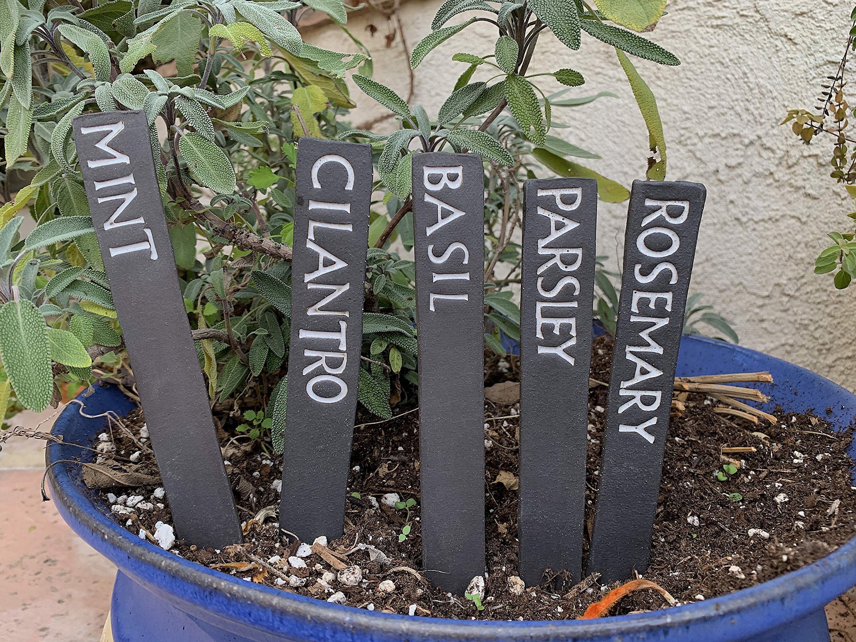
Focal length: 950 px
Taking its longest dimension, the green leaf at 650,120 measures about 55 mm.
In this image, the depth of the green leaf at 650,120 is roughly 386 mm.
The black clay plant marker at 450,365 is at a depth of 340 mm.
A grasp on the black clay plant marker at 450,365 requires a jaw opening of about 22 mm.
